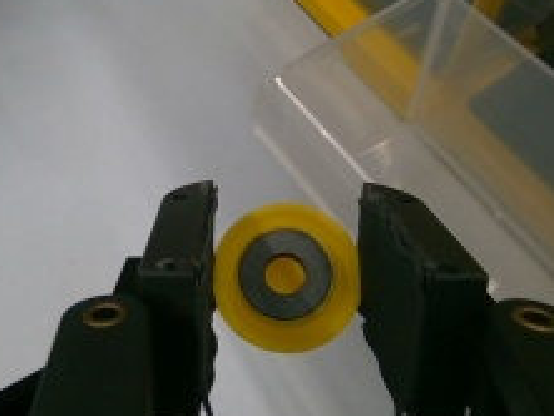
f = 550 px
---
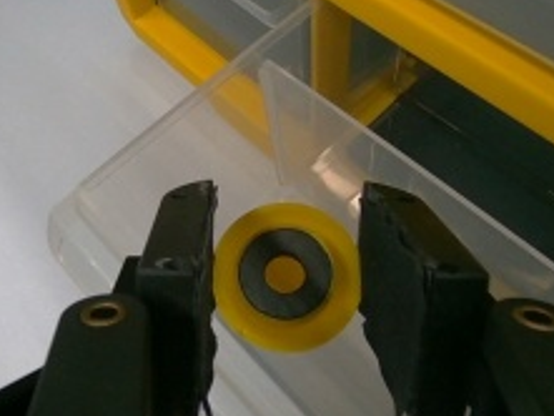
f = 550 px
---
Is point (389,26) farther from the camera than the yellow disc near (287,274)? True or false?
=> true
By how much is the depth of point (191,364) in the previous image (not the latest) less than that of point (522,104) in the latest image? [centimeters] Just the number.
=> 6
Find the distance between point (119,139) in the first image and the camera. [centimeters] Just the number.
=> 28
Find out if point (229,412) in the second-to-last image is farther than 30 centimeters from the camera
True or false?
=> false
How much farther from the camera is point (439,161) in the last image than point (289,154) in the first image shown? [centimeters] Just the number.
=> 7
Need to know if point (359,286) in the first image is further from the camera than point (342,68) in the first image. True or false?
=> false
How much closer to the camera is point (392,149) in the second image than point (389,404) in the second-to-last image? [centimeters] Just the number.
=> 8
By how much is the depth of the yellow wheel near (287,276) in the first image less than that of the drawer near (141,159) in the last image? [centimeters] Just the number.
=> 6
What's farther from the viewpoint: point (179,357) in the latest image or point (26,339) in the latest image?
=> point (26,339) in the latest image
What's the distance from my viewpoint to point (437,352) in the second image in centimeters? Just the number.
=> 7
